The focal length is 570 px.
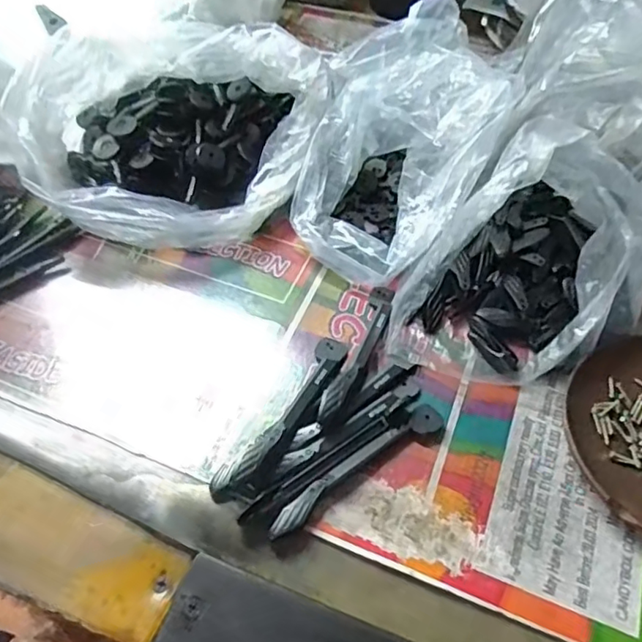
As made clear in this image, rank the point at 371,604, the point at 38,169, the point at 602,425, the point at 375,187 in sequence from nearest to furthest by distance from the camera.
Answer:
1. the point at 371,604
2. the point at 602,425
3. the point at 38,169
4. the point at 375,187

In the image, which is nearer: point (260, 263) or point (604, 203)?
point (604, 203)

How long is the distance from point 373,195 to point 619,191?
154 millimetres

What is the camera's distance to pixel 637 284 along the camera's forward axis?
0.325m

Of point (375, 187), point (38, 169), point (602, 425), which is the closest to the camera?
point (602, 425)

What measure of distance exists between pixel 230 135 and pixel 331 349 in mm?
178

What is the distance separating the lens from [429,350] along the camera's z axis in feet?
1.085

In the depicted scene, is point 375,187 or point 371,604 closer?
point 371,604

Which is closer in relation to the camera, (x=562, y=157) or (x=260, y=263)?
(x=562, y=157)

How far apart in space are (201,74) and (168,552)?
0.305 meters

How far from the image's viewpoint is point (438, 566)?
0.262m

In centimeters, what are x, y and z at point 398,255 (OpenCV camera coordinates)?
(4.7, -3.9, 34.6)

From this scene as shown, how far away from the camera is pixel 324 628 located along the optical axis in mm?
240

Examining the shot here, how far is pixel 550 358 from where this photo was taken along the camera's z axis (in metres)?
0.310

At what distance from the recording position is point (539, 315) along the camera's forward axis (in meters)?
0.340

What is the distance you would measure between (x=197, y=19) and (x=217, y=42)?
34 mm

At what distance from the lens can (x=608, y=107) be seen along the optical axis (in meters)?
0.338

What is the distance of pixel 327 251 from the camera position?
0.358m

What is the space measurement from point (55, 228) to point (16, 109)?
0.076 metres

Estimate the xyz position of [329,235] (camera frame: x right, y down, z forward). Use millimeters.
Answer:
(6, -55, 365)

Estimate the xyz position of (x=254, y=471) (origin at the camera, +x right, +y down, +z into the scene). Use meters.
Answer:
(-0.032, 0.073, 0.276)

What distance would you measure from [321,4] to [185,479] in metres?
0.493

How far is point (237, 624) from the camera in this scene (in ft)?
0.797
